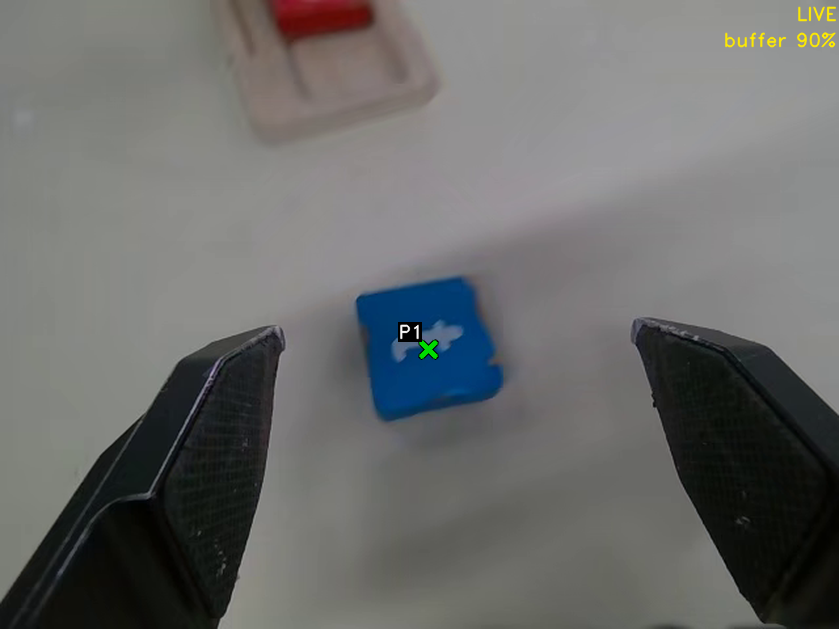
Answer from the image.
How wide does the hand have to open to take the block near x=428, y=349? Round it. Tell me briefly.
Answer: It's about 3 cm across.
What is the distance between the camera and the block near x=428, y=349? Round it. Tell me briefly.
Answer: The camera is 12 cm from the block near x=428, y=349.
